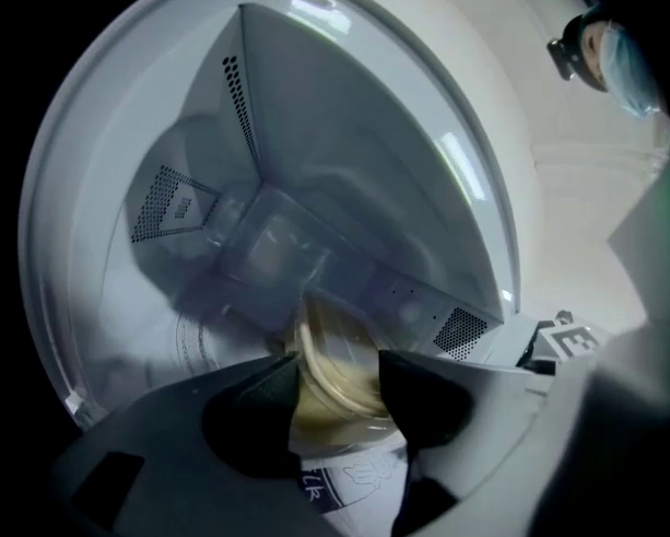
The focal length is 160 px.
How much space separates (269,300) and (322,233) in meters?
0.160

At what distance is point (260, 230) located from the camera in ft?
0.910

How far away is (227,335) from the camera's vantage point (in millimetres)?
147

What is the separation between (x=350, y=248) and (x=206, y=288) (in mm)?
261

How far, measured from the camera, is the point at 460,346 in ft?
0.512

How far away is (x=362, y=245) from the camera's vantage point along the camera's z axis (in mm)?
317

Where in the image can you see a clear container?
[336,387]

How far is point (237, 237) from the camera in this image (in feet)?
0.843

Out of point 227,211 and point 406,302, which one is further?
point 406,302

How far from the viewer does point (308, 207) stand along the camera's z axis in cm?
27.8

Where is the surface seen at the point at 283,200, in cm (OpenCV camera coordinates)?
(-9.1, -12.1, 27.3)

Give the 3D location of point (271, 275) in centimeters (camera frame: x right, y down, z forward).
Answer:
(-11.9, 1.2, 29.8)

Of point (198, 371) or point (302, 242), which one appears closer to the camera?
point (198, 371)

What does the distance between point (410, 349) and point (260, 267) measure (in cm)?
28.2

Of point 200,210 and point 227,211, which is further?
point 227,211

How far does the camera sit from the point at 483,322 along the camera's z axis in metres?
0.148

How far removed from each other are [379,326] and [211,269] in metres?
0.289

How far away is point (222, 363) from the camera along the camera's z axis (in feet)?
0.366
